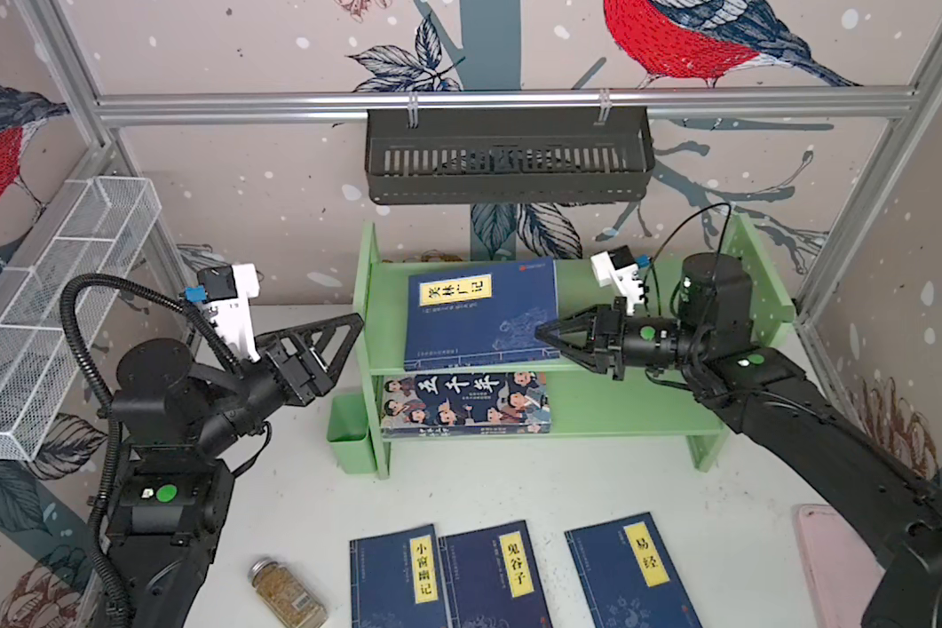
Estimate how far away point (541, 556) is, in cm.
91.6
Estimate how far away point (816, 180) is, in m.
1.066
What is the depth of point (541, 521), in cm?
94.1
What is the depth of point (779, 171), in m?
1.059
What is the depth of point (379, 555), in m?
0.911
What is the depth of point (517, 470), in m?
0.998
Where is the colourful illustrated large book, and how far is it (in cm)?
(437, 403), 90.4 cm
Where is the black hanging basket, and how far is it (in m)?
(407, 161), 0.948 m
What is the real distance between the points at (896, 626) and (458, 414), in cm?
54.5
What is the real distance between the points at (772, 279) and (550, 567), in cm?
47.8
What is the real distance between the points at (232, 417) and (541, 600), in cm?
49.0
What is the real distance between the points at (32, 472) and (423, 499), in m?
0.523
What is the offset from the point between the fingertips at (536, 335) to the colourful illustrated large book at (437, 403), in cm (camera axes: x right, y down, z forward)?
-12.2, 8.9, 15.5
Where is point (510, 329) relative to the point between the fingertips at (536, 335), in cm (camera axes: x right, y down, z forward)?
-3.0, -0.8, 1.0
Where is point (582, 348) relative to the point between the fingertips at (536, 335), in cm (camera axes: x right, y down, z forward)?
4.6, 1.7, -4.4
